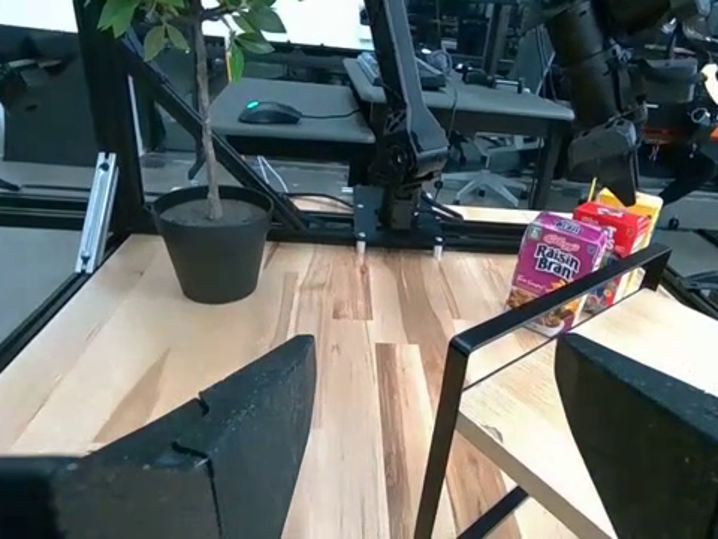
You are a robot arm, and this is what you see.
> Based on this photo, what's the distance between point <150, 222> and point <436, 101>, in centimetres? Digits only.
60.0
> So how far away from us is point <271, 90> in this picture, in centimetres? Digits only.
129.0
> Compared with point <687, 122>, is point <150, 222> closer to the camera? Return a boolean.
true
> Along the viewing direction, how far away is point <196, 57>, in centimetres? Digits only.
46.3
> Depth reading at point <436, 101>, in centimetres? Digits only.
97.7
> From where this photo was taken, how far away is point <350, 490>, in centimetres? Digits only.
34.0
> Range to point <661, 222>, in centimetres? Digits only.
321.1
